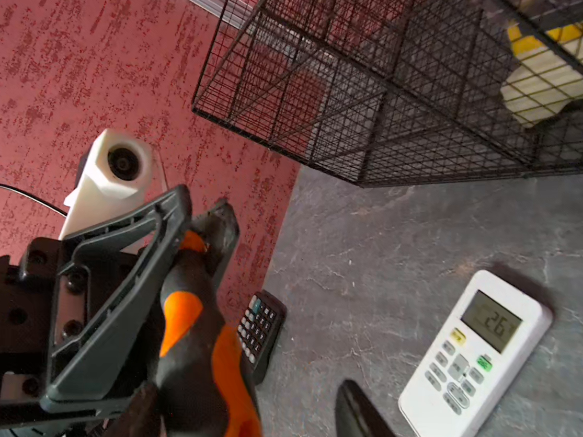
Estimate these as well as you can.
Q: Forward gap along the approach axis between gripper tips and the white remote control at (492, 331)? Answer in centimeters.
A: 12.2
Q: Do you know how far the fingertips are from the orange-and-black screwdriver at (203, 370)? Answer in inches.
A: 0.5
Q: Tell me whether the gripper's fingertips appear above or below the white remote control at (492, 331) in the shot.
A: below
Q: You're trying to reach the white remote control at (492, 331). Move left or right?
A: right
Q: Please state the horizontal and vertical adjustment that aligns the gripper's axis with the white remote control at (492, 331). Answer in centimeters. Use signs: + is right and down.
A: [18.0, 10.5]
